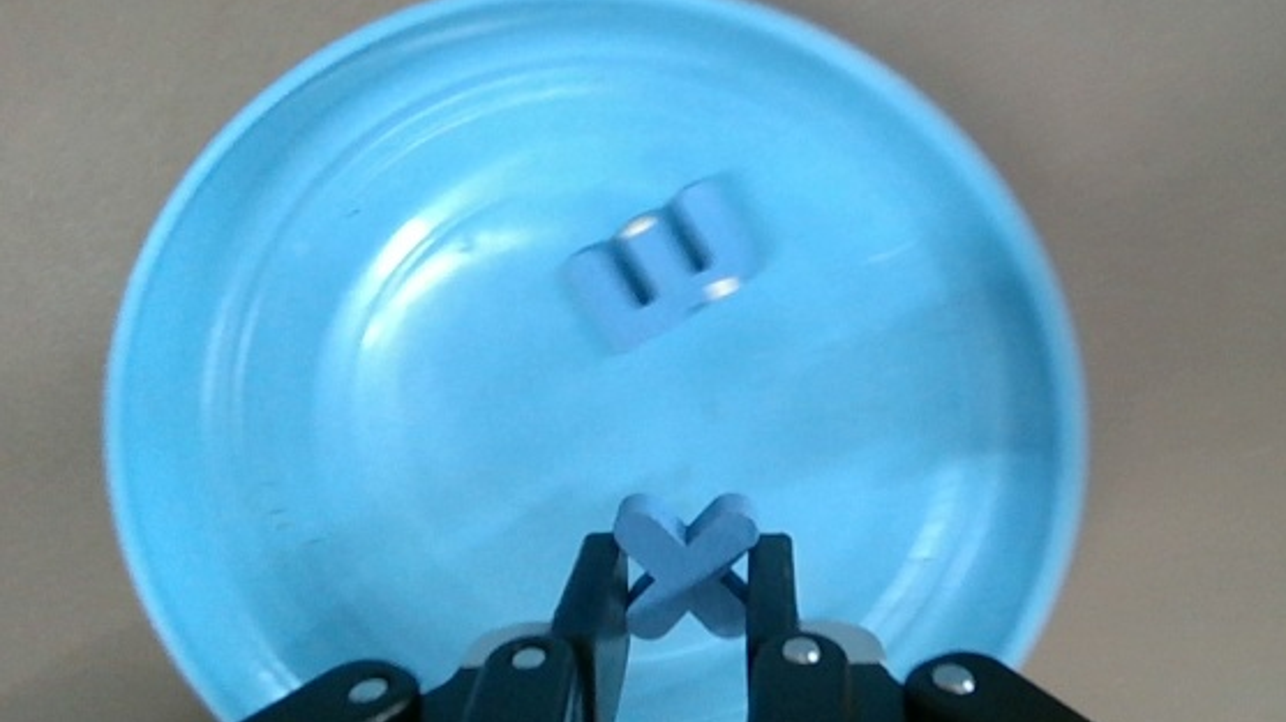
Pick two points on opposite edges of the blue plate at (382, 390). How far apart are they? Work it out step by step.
True span: about 19.0 cm
Opposite edges: (109, 371), (1060, 299)
Span in the image = sqrt((1060 - 109)^2 + (371 - 299)^2) = 954 px
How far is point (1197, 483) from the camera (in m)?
0.218
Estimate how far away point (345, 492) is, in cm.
20.3
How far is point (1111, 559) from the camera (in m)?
0.222
